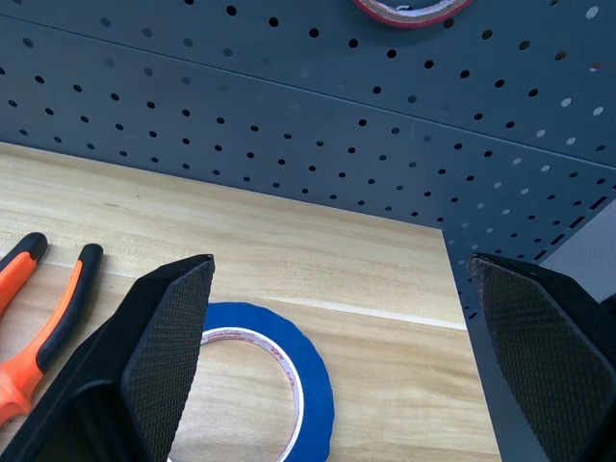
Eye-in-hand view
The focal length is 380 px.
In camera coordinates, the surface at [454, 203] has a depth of 12.5 in.
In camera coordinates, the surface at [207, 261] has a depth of 3.8 in.
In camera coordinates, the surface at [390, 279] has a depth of 10.9 in.
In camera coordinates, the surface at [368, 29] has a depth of 8.5 in.
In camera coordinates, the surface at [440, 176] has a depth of 11.7 in.
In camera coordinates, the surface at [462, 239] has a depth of 13.9 in.
